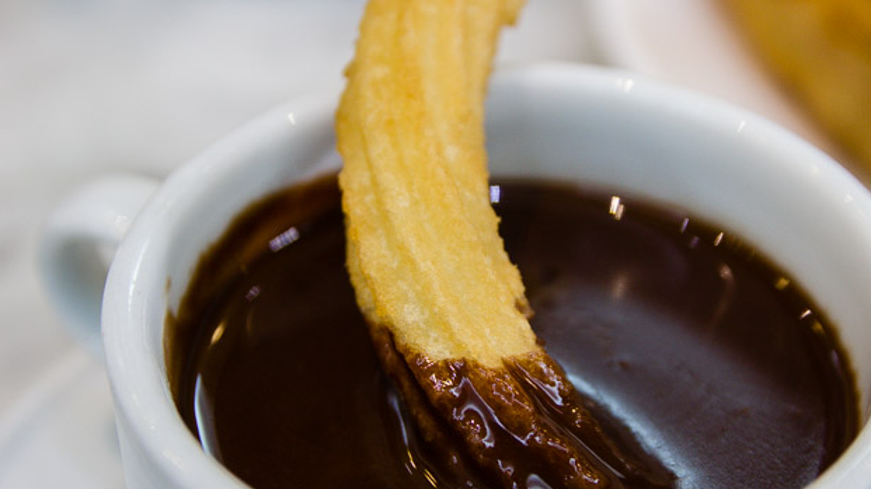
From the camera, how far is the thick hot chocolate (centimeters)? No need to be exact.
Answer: 19 centimeters
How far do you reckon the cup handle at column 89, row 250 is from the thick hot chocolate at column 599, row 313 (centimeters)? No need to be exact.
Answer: 6 centimeters
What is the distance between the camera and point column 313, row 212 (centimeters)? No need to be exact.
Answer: 20 centimeters
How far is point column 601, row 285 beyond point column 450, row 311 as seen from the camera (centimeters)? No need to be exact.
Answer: 3 centimeters
